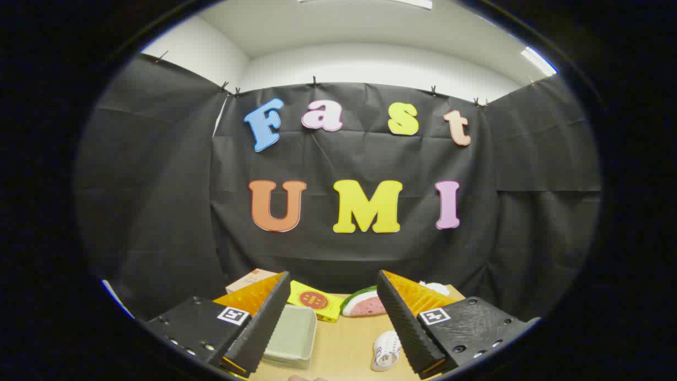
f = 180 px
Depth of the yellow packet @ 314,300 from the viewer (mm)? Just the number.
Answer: 573
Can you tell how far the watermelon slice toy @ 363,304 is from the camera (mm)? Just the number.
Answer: 541
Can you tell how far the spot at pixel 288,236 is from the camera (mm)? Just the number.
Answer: 862
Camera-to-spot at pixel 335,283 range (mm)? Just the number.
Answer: 833
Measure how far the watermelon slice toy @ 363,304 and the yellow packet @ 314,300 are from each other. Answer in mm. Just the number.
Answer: 195
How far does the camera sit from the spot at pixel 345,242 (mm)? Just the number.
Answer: 852
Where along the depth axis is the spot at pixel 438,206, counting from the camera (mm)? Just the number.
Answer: 846
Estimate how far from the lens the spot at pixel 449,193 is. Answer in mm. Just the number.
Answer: 852
